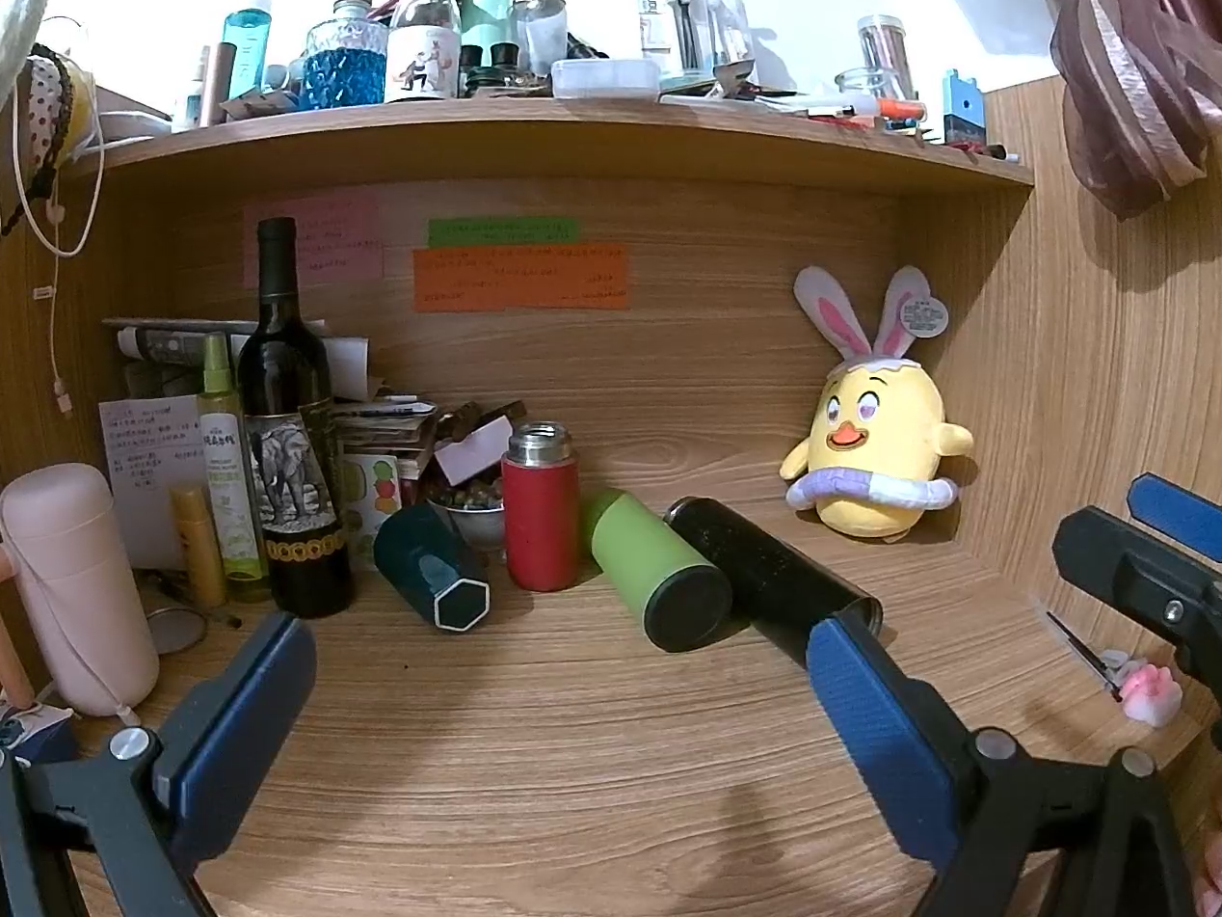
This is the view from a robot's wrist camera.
Operator: If the pink jug had been mistakenly moved to exactly where the yellow plush chick is, which way would it need to go back in the image, right or left?
Robot: Left
Operator: Would a person facing the camera see the dark teal hexagonal cup located at (431, 567) to the left of the yellow plush chick?
Robot: No
Operator: To stack the spray bottle located at (222, 471) on top of the black cup located at (771, 574), which way across the picture must the spray bottle located at (222, 471) be moved, right or left?
Robot: Right
Operator: If the wine bottle located at (294, 442) is towed to the left on screen, is it being pulled toward the pink jug?
Robot: Yes
Operator: Would the wine bottle located at (294, 442) have a bigger row number than the pink jug in an image array where row 0 is the top?
Robot: No
Operator: Suppose a leash fixed at the camera lets a toy go as far as the red cup located at (540, 504) at most. Could the toy get to the pink jug?
Robot: Yes
